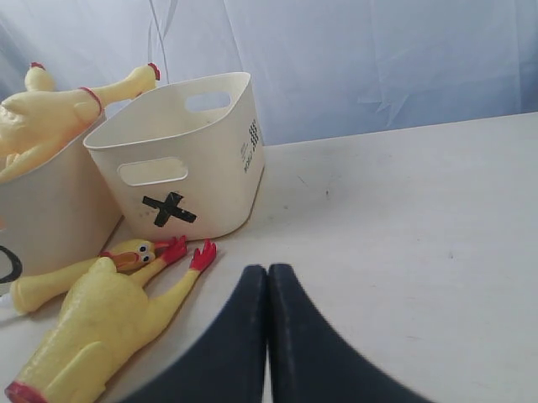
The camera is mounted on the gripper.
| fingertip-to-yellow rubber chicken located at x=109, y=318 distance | 263 millimeters |
